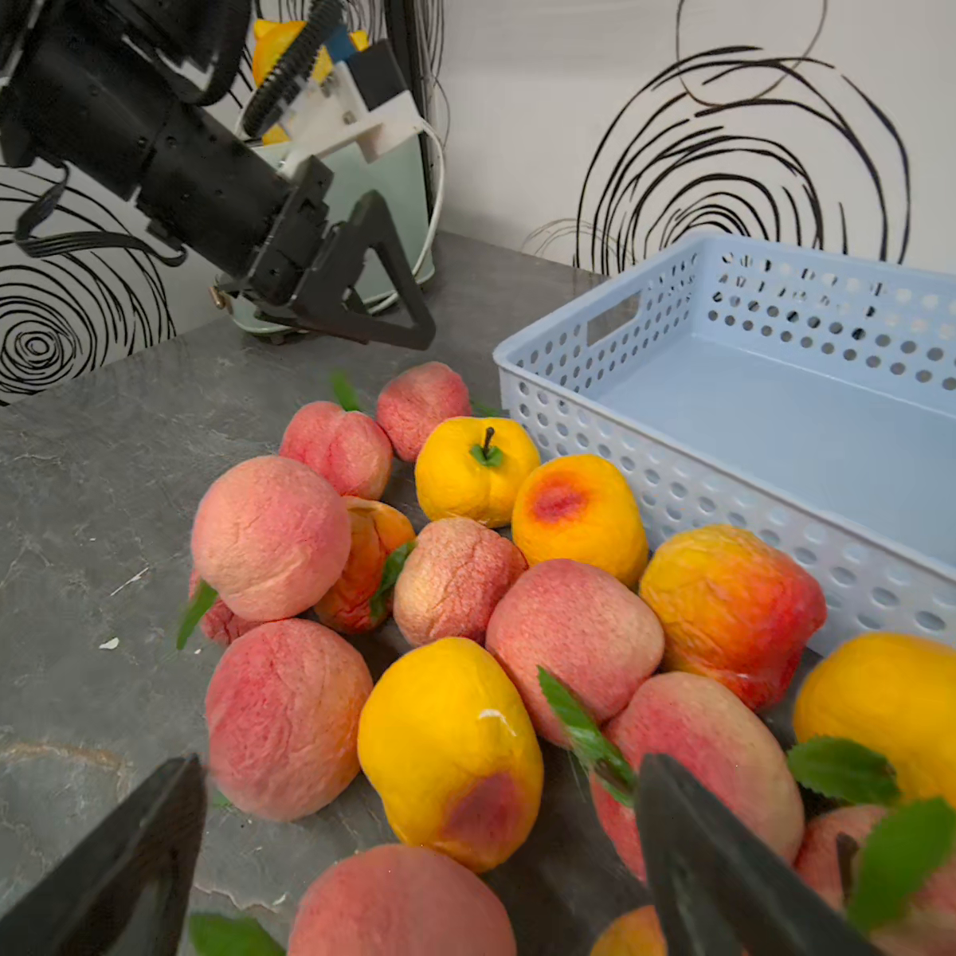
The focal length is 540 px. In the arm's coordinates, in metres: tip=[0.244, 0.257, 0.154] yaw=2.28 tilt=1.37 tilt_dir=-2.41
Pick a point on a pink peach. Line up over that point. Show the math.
Pink peach: pixel (571, 622)
Going straight down, the gripper lands at: (469, 937)
Error right in the image ~ 0.047 m
Error up in the image ~ 0.084 m
Image right, in the arm's axes = (cos(yaw), sin(yaw)) = (cos(2.28), sin(2.28)) = (-0.651, 0.759)
Image up, in the arm's axes = (-sin(yaw), cos(yaw)) = (-0.759, -0.651)
Move = error right * image right + error up * image up = 0.047 * (-0.651, 0.759) + 0.084 * (-0.759, -0.651) = (-0.094, -0.019) m
Target = tip + move = (0.244, 0.257) + (-0.094, -0.019) = (0.150, 0.238) m
Distance to move = sqrt((-0.094)**2 + (-0.019)**2) = 0.096 m
Lined up to begin with (within 0.02 m)? 0.096 >= 0.02, so no
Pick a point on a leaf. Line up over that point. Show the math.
Leaf: pixel (910, 841)
Going straight down, the gripper lands at: (469, 937)
Error right in the image ~ 0.114 m
Error up in the image ~ 0.009 m
Image right, in the arm's axes = (cos(yaw), sin(yaw)) = (cos(2.28), sin(2.28)) = (-0.651, 0.759)
Image up, in the arm's axes = (-sin(yaw), cos(yaw)) = (-0.759, -0.651)
Move = error right * image right + error up * image up = 0.114 * (-0.651, 0.759) + 0.009 * (-0.759, -0.651) = (-0.081, 0.081) m
Target = tip + move = (0.244, 0.257) + (-0.081, 0.081) = (0.163, 0.338) m
Distance to move = sqrt((-0.081)**2 + 0.081**2) = 0.115 m
Lined up to begin with (within 0.02 m)? 0.115 >= 0.02, so no
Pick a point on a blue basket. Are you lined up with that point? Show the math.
Blue basket: pixel (789, 386)
Going straight down, the gripper lands at: (469, 937)
Error right in the image ~ 0.260 m
Error up in the image ~ 0.313 m
Image right, in the arm's axes = (cos(yaw), sin(yaw)) = (cos(2.28), sin(2.28)) = (-0.651, 0.759)
Image up, in the arm's axes = (-sin(yaw), cos(yaw)) = (-0.759, -0.651)
Move = error right * image right + error up * image up = 0.260 * (-0.651, 0.759) + 0.313 * (-0.759, -0.651) = (-0.407, -0.006) m
Target = tip + move = (0.244, 0.257) + (-0.407, -0.006) = (-0.163, 0.251) m
Distance to move = sqrt((-0.407)**2 + (-0.006)**2) = 0.407 m
Lined up (within 0.02 m)? 0.407 >= 0.02, so no
